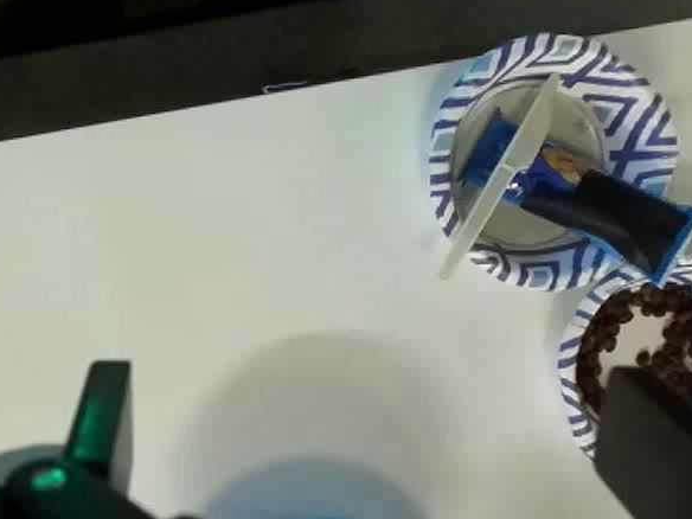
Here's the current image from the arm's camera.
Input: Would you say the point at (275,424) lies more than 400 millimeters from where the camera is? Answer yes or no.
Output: yes
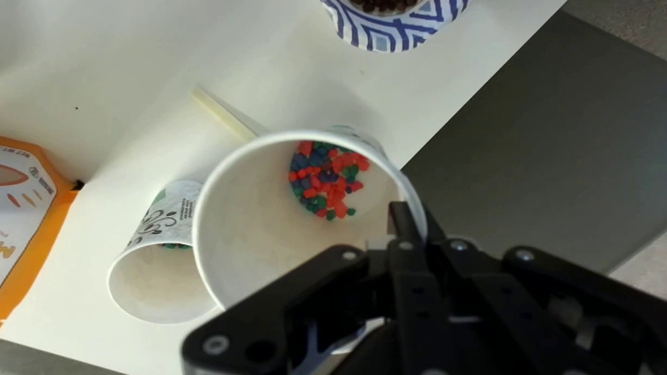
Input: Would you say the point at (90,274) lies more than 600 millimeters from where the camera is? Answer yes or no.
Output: no
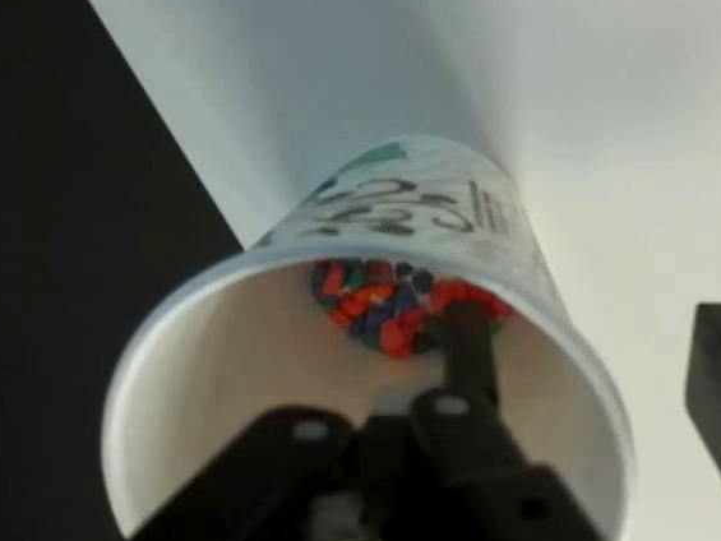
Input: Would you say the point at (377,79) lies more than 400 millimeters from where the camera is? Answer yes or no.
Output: no
